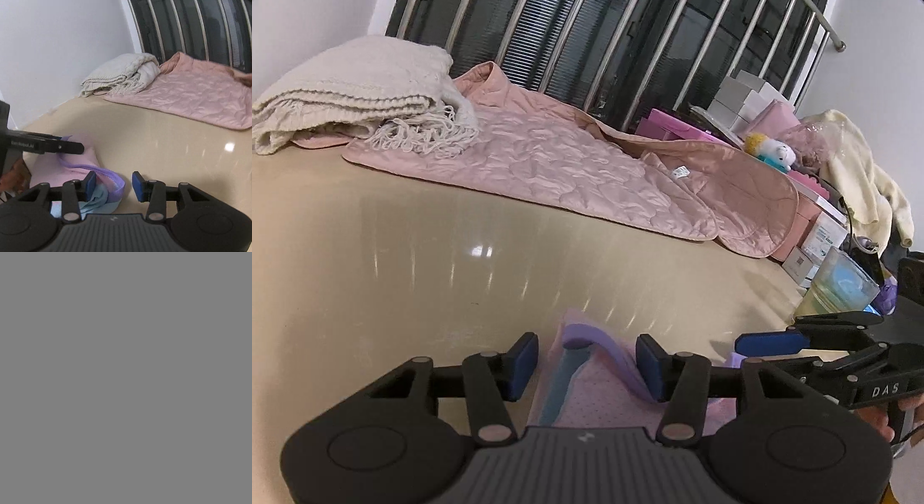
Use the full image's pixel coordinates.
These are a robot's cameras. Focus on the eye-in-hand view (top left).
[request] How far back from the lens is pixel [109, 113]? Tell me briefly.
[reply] In this image, the depth of pixel [109, 113] is roughly 15.7 inches.
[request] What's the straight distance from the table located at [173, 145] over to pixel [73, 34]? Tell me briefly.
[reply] From the table located at [173, 145] to pixel [73, 34] it is 27.9 inches.
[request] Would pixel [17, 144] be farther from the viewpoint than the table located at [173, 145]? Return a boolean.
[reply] false
